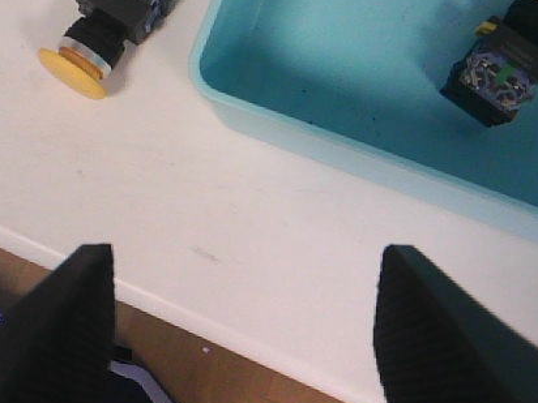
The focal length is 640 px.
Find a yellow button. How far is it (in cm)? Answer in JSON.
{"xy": [76, 78], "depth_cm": 31.5}
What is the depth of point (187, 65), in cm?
34.3
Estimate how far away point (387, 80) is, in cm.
34.3
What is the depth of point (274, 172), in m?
0.336
